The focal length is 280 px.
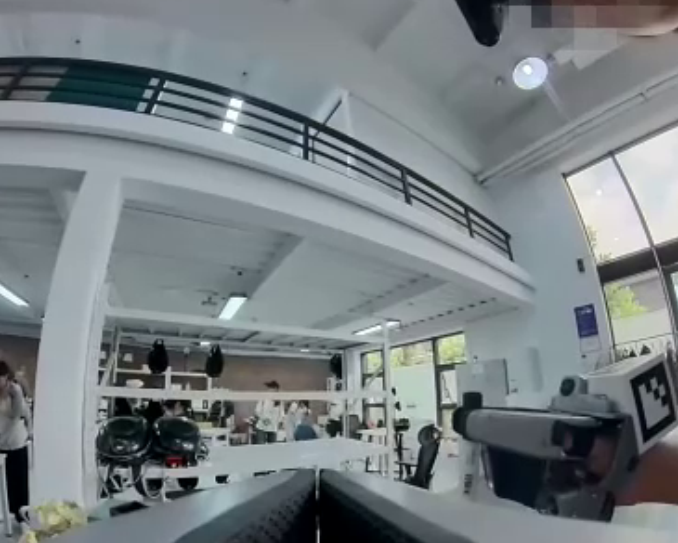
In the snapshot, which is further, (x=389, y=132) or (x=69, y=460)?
(x=389, y=132)

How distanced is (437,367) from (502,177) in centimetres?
364.3

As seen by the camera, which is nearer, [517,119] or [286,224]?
[286,224]

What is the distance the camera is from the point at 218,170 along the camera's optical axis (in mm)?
1741

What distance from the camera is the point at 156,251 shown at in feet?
8.413

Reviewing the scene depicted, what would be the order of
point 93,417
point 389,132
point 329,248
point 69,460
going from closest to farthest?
point 69,460
point 93,417
point 329,248
point 389,132

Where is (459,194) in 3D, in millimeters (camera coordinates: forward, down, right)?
(4162, -1190, 1803)

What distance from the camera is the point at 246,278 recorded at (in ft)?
10.772

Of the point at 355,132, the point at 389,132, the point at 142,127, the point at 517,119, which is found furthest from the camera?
the point at 517,119

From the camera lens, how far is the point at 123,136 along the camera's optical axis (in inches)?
55.87

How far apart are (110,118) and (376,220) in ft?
6.711

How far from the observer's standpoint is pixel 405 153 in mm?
3739

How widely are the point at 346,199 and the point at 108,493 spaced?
244.4 centimetres

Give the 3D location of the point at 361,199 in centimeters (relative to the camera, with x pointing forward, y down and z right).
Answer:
(224.5, -56.5, 17.7)

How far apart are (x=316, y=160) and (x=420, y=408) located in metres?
4.857

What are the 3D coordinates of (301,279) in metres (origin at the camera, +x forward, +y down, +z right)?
(3.481, 0.098, -0.458)

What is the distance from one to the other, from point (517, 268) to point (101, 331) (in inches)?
175.67

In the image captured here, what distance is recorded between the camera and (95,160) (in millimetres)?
1313

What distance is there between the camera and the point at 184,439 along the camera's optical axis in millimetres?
1244

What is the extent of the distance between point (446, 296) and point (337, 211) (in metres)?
2.802

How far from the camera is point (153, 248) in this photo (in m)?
2.492

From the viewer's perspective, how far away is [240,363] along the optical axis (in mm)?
4929

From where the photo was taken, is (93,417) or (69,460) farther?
(93,417)
